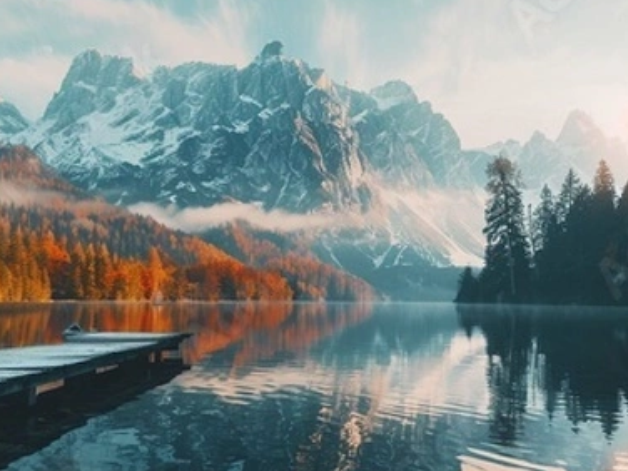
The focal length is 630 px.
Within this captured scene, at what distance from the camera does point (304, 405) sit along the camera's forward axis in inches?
769

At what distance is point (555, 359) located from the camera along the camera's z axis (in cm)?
3086

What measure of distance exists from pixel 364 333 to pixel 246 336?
12730mm

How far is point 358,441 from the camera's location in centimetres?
1491

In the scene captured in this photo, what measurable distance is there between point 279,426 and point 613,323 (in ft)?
161

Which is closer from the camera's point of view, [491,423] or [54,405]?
[491,423]

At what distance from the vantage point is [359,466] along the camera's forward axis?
12825mm

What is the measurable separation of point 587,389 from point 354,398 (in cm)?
839

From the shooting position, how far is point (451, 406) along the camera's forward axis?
773 inches

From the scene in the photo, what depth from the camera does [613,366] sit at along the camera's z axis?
2755 centimetres

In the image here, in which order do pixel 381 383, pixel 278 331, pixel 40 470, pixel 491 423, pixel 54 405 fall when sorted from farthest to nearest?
1. pixel 278 331
2. pixel 381 383
3. pixel 54 405
4. pixel 491 423
5. pixel 40 470

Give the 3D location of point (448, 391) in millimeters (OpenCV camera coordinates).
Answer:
(4878, 5665, 22470)

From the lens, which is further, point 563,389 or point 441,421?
point 563,389

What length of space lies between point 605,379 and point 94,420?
61.1ft

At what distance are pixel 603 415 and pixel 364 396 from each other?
24.6ft

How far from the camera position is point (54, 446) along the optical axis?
14465 mm

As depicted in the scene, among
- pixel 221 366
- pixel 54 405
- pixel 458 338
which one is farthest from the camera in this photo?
pixel 458 338

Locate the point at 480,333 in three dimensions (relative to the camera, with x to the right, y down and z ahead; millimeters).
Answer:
(13797, 8120, 51471)

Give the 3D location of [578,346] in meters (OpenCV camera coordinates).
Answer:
(15.85, 6.66, 36.97)

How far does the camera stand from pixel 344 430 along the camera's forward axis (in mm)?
16122

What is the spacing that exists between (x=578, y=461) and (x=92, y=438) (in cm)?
1127

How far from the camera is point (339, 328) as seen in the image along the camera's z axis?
65554 millimetres

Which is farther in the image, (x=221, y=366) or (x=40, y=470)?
(x=221, y=366)
